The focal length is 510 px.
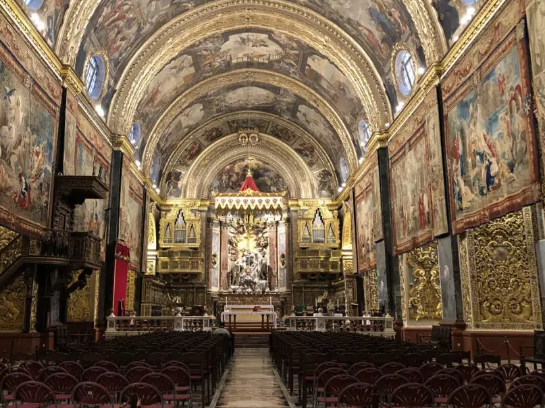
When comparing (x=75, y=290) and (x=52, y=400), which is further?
(x=75, y=290)

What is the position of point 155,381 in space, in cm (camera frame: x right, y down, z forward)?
(-134, 204, 573)

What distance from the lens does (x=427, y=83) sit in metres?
18.1

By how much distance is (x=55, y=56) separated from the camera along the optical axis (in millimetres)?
16259

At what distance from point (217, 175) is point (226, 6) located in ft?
51.6

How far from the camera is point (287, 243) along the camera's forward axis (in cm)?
3586

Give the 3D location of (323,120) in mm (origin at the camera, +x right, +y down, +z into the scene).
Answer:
(3100, -5163, 31448)

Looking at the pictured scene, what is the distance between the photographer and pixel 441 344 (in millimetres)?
15347

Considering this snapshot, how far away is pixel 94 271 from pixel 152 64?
9.89 metres

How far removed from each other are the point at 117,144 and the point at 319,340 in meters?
15.3

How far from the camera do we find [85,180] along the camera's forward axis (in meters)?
16.4

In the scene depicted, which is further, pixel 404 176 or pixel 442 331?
pixel 404 176

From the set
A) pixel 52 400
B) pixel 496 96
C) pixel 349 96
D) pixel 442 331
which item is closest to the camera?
pixel 52 400

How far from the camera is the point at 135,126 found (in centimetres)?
2671

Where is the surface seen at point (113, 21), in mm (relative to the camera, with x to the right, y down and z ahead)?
(-6176, -7093, 19377)

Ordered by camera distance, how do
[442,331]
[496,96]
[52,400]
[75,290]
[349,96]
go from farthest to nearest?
[349,96] → [75,290] → [442,331] → [496,96] → [52,400]

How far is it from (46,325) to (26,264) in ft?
6.53

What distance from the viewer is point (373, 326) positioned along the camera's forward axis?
2165 cm

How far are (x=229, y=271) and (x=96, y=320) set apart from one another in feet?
53.8

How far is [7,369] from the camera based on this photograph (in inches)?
259

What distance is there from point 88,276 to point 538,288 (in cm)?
1482

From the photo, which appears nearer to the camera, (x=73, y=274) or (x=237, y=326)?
(x=73, y=274)

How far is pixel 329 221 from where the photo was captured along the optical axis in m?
34.8
